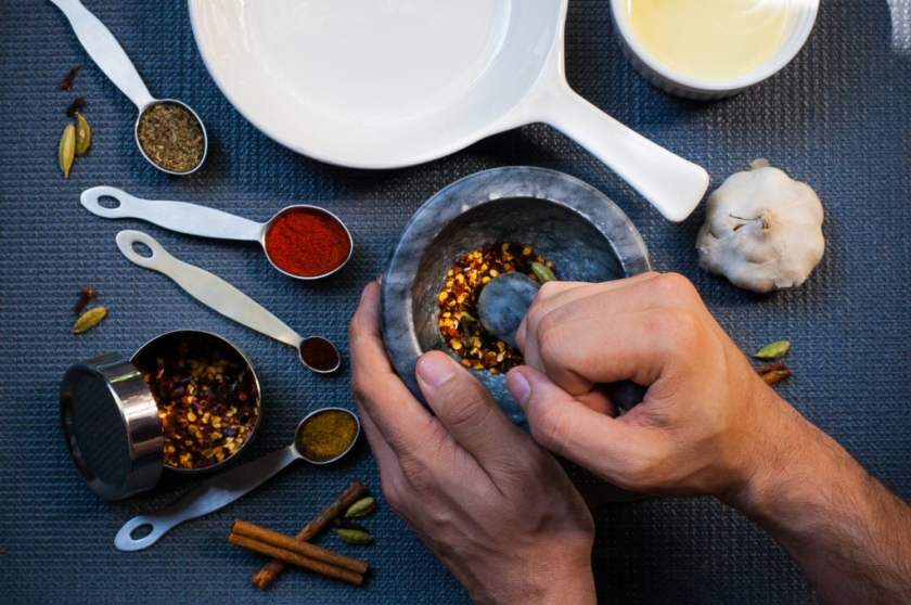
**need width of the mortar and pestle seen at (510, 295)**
11.6 cm

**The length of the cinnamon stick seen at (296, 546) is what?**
6.4 cm

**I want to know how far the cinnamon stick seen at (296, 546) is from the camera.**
64.4 cm

